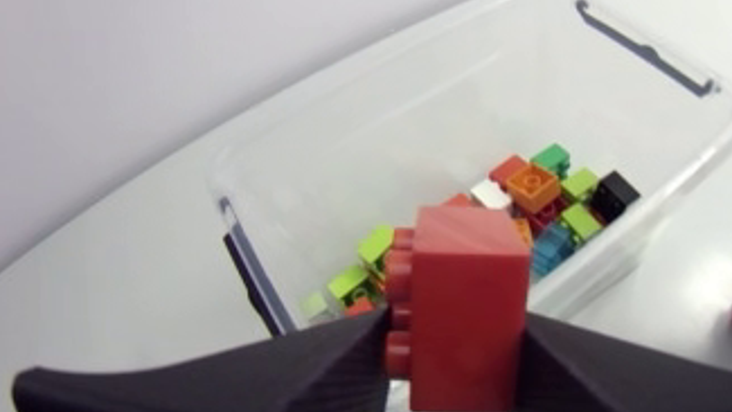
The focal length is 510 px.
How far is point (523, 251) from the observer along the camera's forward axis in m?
0.087

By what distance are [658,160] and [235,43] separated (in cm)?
45.0

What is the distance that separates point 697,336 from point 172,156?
1.888 feet

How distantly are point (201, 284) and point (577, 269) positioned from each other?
1.200 ft

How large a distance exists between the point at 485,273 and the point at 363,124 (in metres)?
0.258

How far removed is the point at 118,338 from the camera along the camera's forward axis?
17.90 inches

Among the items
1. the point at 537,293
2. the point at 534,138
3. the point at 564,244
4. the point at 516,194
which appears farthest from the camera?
the point at 534,138

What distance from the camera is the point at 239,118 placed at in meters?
0.595

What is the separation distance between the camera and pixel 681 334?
0.329 meters

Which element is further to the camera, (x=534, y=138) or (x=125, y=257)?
(x=125, y=257)

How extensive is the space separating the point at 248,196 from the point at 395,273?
22.6 centimetres

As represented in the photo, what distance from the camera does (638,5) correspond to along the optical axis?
0.559 meters

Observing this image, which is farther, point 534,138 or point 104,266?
point 104,266

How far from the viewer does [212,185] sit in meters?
0.285

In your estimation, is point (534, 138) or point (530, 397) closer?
point (530, 397)

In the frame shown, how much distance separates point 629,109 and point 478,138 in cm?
12.3

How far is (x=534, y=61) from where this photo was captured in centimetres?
37.0

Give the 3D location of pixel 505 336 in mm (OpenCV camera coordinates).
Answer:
(25, 24, 89)

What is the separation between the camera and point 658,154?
31.7 centimetres

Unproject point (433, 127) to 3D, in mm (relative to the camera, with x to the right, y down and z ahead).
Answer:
(49, -57, 367)

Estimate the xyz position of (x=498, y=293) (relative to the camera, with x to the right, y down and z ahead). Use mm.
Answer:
(23, 16, 88)

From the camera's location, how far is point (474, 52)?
33.8 centimetres

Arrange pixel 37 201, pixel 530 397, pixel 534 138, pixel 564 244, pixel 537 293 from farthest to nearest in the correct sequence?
pixel 37 201 → pixel 534 138 → pixel 564 244 → pixel 537 293 → pixel 530 397
